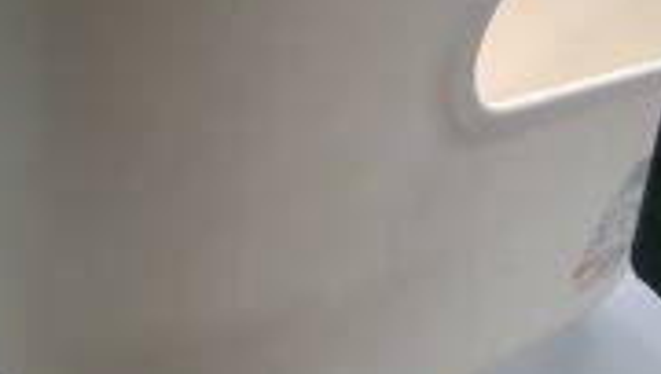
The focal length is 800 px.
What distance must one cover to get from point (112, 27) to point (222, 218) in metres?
0.033

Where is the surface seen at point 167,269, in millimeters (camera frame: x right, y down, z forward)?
(-25, 13, 121)

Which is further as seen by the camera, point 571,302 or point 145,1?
point 571,302

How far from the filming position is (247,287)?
5.07 inches

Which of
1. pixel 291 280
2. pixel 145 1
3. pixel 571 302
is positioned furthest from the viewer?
pixel 571 302

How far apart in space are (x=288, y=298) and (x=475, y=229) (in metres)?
0.046

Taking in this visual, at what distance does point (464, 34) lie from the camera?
0.412ft

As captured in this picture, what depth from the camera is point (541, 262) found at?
19.7 centimetres

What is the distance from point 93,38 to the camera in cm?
10.1

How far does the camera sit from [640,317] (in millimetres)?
254

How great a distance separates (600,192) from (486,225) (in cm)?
4.0

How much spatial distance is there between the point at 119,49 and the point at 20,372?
8.5 cm

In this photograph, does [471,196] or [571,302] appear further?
[571,302]

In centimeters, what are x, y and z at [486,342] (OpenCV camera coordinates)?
(3.5, 3.6, 20.7)

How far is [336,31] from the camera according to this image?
0.107 metres

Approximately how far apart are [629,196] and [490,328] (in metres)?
0.046

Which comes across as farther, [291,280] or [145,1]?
[291,280]

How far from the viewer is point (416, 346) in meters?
0.181

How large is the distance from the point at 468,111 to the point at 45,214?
0.071m

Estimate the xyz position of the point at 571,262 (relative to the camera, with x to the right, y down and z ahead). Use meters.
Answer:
(0.055, 0.017, 0.209)

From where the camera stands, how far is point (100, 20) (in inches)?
3.89

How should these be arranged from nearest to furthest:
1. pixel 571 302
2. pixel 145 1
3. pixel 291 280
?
pixel 145 1 → pixel 291 280 → pixel 571 302

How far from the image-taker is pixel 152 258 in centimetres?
11.9
